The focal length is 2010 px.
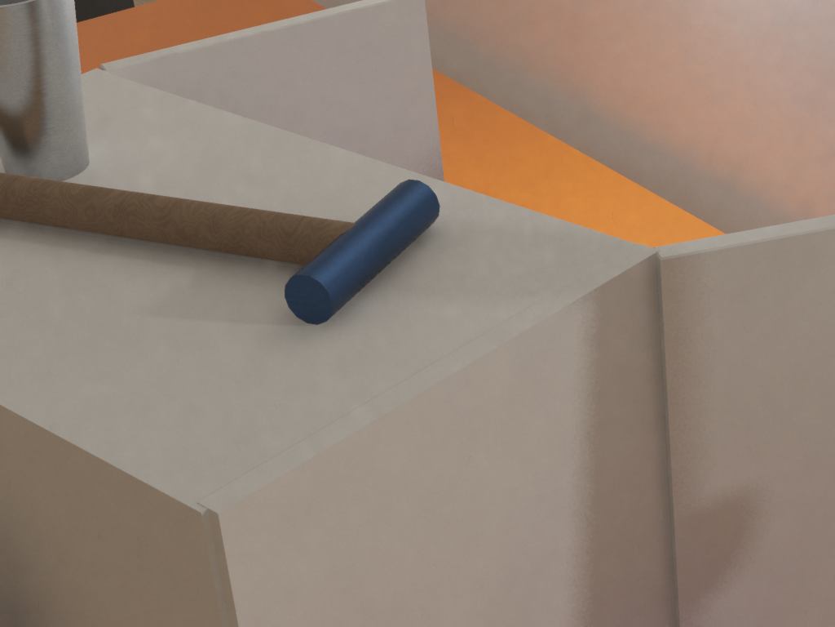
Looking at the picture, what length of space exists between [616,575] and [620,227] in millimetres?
660

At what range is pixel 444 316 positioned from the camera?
3.144ft

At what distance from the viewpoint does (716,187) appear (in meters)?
1.724

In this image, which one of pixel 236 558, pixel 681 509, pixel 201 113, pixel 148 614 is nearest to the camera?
pixel 236 558

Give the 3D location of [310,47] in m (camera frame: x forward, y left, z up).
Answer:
(1.352, 0.072, 0.178)

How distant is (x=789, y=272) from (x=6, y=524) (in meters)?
0.406

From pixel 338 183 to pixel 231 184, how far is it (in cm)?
6.2

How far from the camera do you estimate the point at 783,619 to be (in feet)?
3.621

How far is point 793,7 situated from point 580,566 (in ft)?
2.200

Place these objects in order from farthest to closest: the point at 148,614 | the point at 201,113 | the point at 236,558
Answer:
1. the point at 201,113
2. the point at 148,614
3. the point at 236,558

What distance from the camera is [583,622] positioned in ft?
3.399

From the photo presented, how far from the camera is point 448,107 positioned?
1.936 metres

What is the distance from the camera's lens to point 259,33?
1.334 meters

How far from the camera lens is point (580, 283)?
972mm

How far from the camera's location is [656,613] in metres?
1.083

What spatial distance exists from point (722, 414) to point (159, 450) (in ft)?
1.024

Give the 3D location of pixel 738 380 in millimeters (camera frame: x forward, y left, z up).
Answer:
(1028, -164, -34)

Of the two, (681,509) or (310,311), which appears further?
(681,509)

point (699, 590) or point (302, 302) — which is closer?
point (302, 302)

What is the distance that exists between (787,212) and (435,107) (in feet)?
1.233

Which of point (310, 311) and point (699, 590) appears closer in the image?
point (310, 311)

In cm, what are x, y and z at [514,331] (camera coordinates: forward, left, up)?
(93.7, -4.5, -0.8)

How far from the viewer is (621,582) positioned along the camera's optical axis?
1.051m
